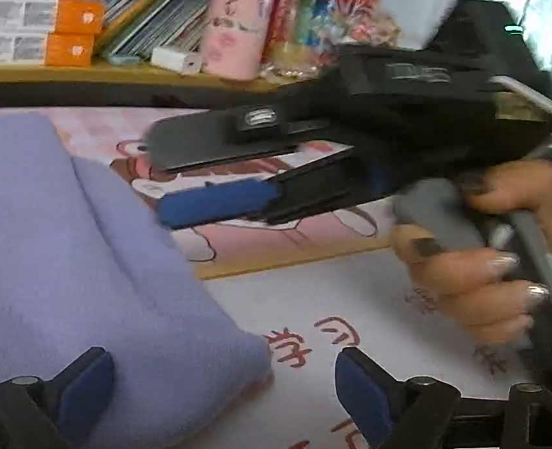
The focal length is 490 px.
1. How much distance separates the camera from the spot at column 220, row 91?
about 65.3 cm
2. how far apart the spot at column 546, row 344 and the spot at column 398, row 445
about 17.2 cm
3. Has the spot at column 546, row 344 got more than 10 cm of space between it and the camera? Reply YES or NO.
YES
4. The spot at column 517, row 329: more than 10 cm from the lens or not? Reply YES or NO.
YES
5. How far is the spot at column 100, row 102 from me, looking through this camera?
about 57.6 cm
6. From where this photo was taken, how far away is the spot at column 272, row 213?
about 23.9 cm
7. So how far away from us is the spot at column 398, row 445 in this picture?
about 7.3 cm
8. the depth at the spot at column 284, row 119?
about 16.0 cm
